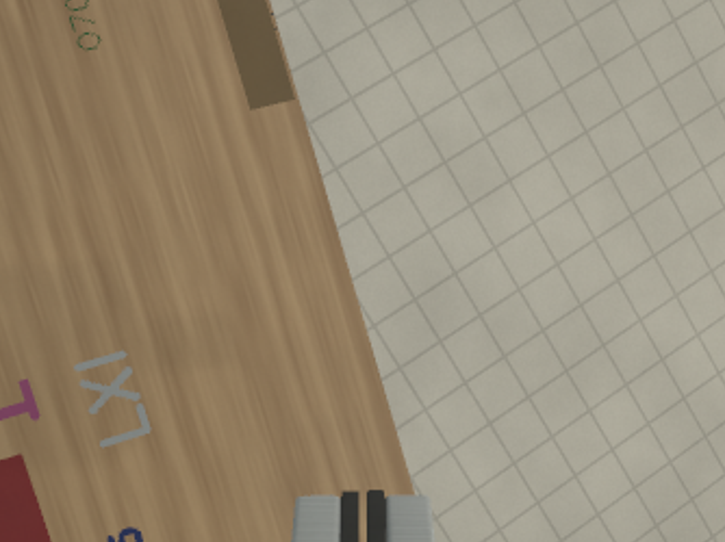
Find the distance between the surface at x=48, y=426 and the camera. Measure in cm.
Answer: 25.3 cm
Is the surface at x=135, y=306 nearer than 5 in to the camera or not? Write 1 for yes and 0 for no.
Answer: 0
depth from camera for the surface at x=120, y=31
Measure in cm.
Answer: 26.6 cm
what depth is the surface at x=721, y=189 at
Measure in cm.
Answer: 30.5 cm
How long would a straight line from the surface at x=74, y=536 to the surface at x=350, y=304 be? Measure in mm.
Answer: 107 mm
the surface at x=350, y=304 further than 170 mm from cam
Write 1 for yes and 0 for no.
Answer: 1
